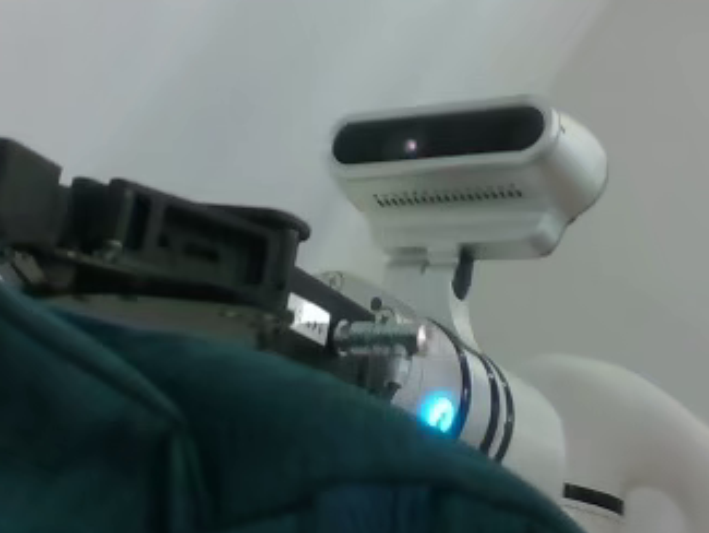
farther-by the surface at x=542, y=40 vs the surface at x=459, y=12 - 0.31 metres
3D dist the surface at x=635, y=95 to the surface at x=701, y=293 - 0.27 metres
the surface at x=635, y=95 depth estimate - 1.73 metres
